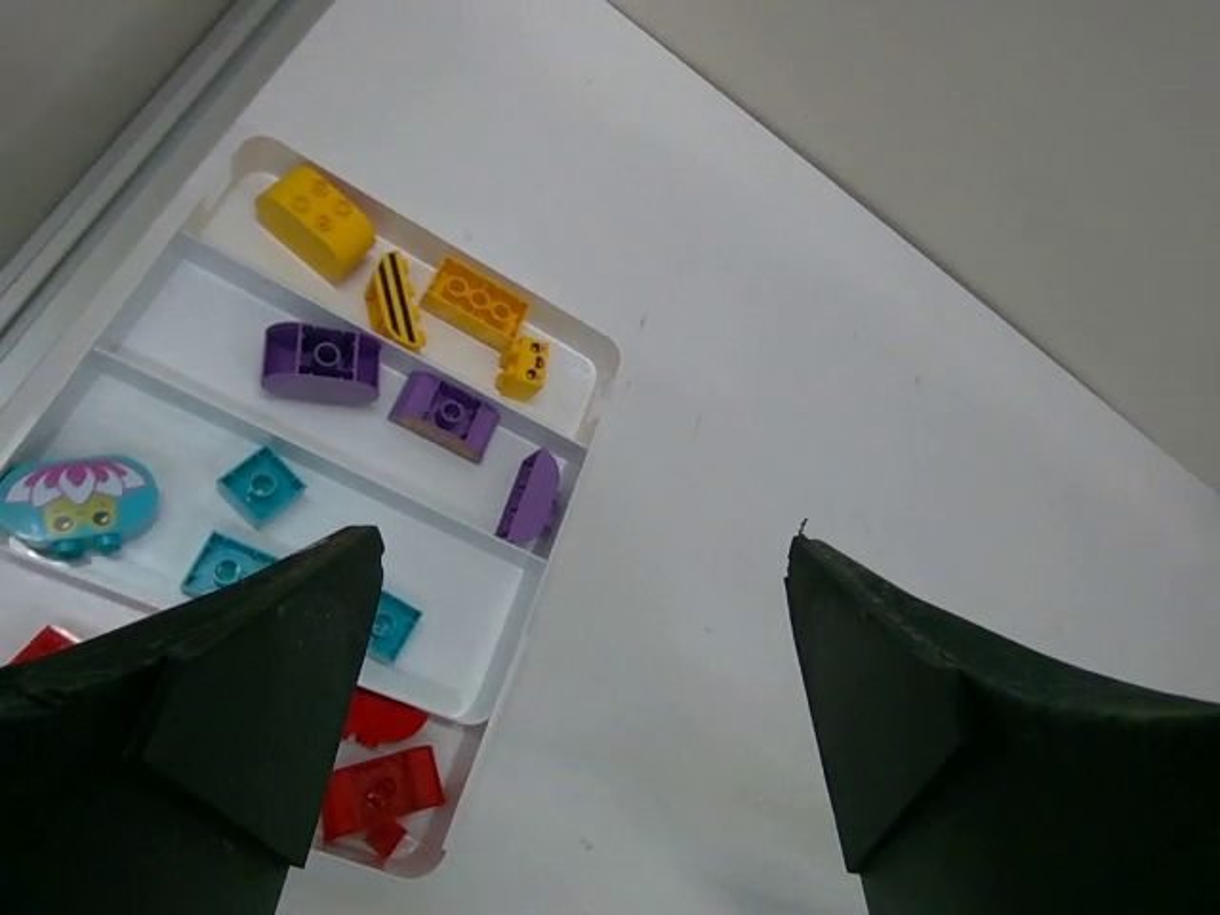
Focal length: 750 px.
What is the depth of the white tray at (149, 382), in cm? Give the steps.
Physical size ≈ 29.0 cm
Edge pixels: (53, 349), (522, 627)
Apparent size = √((522 − 53)² + (627 − 349)²) = 545 px
Distance from the camera = focal length × physical size / apparent size = 750 × 29.0 / 545 = 39.9 cm
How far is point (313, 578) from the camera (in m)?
0.117
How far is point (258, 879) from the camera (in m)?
0.100
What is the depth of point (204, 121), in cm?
46.4
